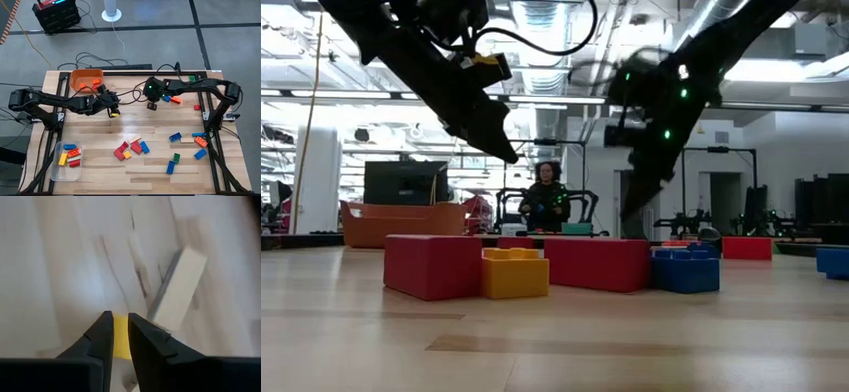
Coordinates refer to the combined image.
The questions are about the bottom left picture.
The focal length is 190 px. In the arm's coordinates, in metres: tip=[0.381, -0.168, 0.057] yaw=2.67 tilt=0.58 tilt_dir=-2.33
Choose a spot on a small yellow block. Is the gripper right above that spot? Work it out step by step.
Small yellow block: pixel (120, 339)
Going straight down, the gripper lands at: (104, 322)
Offset right in the picture: about 0.006 m
Offset up in the picture: about -0.012 m
Picture right, in the arm's axes = (cos(yaw), sin(yaw)) = (cos(2.67), sin(2.67)) = (-0.891, 0.454)
Picture up, in the arm's axes = (-sin(yaw), cos(yaw)) = (-0.454, -0.891)
Move = offset right * picture right + offset up * picture up = 0.006 * (-0.891, 0.454) + (-0.012) * (-0.454, -0.891) = (0.000, 0.013) m
Target = tip + move = (0.381, -0.168) + (0.000, 0.013) = (0.381, -0.155) m
Length of the move = sqrt(0.000^2 + 0.013^2) = 0.013 m
Lined up (within 0.02 m)? 0.013 < 0.02, so yes
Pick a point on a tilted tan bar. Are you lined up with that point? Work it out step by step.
Tilted tan bar: pixel (175, 283)
Going straight down, the gripper lands at: (104, 322)
Offset right in the picture: about 0.058 m
Offset up in the picture: about 0.032 m
Picture right, in the arm's axes = (cos(yaw), sin(yaw)) = (cos(2.67), sin(2.67)) = (-0.891, 0.454)
Picture up, in the arm's axes = (-sin(yaw), cos(yaw)) = (-0.454, -0.891)
Move = offset right * picture right + offset up * picture up = 0.058 * (-0.891, 0.454) + 0.032 * (-0.454, -0.891) = (-0.066, -0.002) m
Target = tip + move = (0.381, -0.168) + (-0.066, -0.002) = (0.315, -0.170) m
Length of the move = sqrt((-0.066)^2 + (-0.002)^2) = 0.066 m
Lined up (within 0.02 m)? 0.066 >= 0.02, so no
